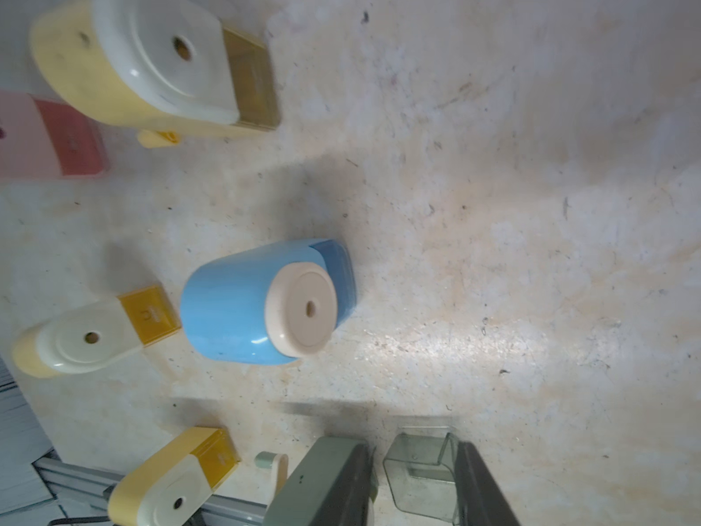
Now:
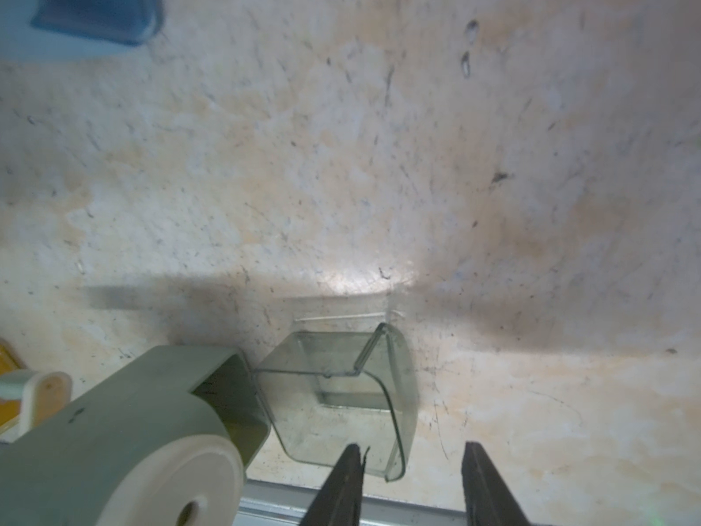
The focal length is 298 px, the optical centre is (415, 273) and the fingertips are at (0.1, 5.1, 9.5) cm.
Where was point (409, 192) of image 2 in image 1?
[461, 374]
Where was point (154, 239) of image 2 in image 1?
[329, 383]
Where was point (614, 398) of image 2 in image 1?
[582, 482]
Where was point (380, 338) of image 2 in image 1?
[447, 442]
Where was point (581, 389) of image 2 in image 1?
[562, 475]
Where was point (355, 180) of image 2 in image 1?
[435, 367]
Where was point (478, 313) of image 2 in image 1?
[499, 430]
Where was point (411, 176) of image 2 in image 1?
[462, 367]
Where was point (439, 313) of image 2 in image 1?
[478, 428]
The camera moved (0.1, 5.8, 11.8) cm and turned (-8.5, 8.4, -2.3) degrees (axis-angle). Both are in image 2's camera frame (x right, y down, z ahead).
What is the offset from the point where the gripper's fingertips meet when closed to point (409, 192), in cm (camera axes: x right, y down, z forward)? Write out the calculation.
In image 1: (461, 374)
Lens distortion: small, but non-square pixels can throw off triangulation
Depth by eye ≈ 9.6 cm
Right of the camera = (x - centre x) × depth / focal length = (409 - 415) × 9.6 / 298 = -0.2 cm
Down from the camera = (y - centre y) × depth / focal length = (192 - 273) × 9.6 / 298 = -2.6 cm
Offset = (right, down, depth) - fingertips = (-0.2, -2.6, 9.6) - (0.1, 5.1, 9.5) = (-0.3, -7.7, 0.1) cm
Between the fingers? no
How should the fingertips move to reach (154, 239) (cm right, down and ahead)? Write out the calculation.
In image 1: (329, 383)
Lens distortion: small
Without the rotation = (329, 383) rotated by (8.5, -8.4, 2.3) degrees = (280, 335)
Shift in x = 280 - 154 = 126 px
Pixels from centre = 280 - 415 = -135 px
Depth = (focal length × move right - pixels from centre × move ahead) / shift = (298 × 0.1 - (-135) × 11.8) / 126 = (29.8 - (-1593)) / 126 = 1622.8 / 126 = 12.9 cm
Right of the camera = (x - centre x) × depth / focal length = (154 - 415) × 12.9 / 298 = -11.3 cm
Down from the camera = (y - centre y) × depth / focal length = (239 - 273) × 12.9 / 298 = -1.5 cm
Offset = (right, down, depth) - fingertips = (-11.3, -1.5, 12.9) - (0.1, 5.1, 9.5) = (-11.4, -6.6, 3.4) cm
Between the fingers? no
